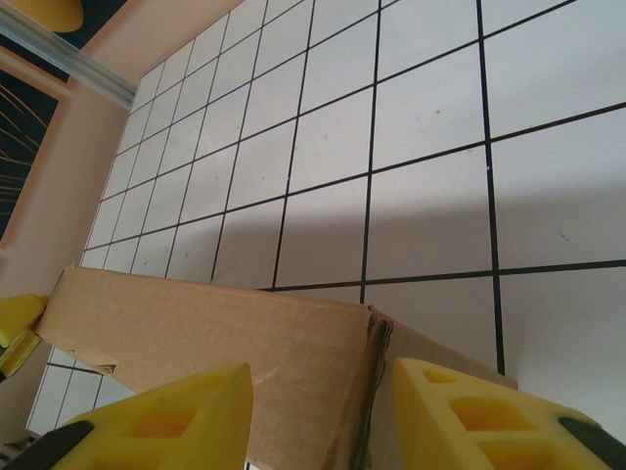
1. If I'm looking through this camera, how far away is the point at column 214, row 236? Reply in plain English.
From where the picture was taken, the point at column 214, row 236 is about 18.2 inches away.
2. Need to know if the point at column 67, row 188 is further from the camera than the point at column 30, row 327. Return a boolean.
true
3. Estimate the real-world distance between the point at column 411, row 305 and the point at column 181, row 259. Reply in plain English.
As the crow flies, the point at column 411, row 305 to the point at column 181, row 259 is 12.6 inches.
4. how far away is the point at column 181, row 259 from the camera in this shot
Reply in plain English.
The depth of the point at column 181, row 259 is 19.3 inches.
